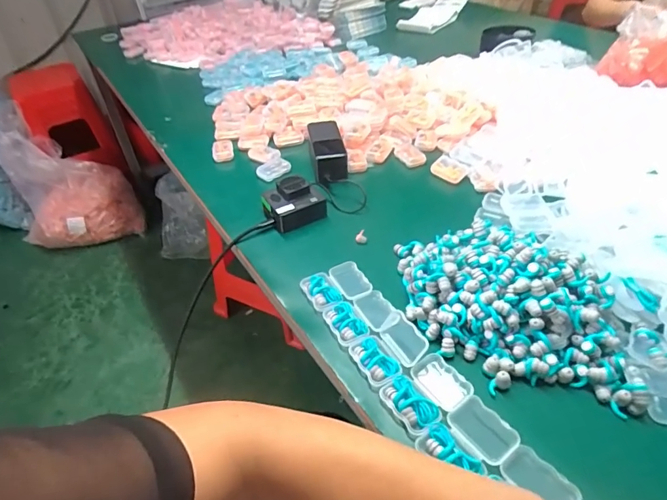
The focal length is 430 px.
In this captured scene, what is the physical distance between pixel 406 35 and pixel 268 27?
414 mm

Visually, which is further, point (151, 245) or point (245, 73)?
point (151, 245)

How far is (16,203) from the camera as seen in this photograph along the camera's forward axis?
1.924 metres

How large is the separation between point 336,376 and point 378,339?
6.0 cm

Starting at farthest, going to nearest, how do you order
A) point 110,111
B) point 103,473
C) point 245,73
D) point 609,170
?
1. point 110,111
2. point 245,73
3. point 609,170
4. point 103,473

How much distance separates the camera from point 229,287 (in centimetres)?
141.4

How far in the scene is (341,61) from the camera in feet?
3.454

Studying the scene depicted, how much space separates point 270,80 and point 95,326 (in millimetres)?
1078

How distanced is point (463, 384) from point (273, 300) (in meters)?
0.241

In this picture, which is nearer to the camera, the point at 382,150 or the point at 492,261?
the point at 492,261

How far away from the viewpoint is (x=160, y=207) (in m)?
1.973

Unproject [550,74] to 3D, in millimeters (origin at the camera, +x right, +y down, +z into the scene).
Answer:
(444, -360, 915)

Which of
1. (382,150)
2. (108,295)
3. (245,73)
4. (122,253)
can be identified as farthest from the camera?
(122,253)

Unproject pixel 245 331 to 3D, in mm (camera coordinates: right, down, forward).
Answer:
(-292, 270, 1419)

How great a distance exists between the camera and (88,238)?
178.4 cm

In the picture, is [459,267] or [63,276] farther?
[63,276]

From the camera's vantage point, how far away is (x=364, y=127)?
78.6cm

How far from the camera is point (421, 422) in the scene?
40.0 centimetres

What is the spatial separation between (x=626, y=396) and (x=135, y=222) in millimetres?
1797

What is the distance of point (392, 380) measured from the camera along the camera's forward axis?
43.1 centimetres

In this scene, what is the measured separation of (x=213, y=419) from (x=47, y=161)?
198.1 cm

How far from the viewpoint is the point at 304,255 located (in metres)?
0.590

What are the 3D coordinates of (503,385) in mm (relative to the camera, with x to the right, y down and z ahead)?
(163, 131, 427)
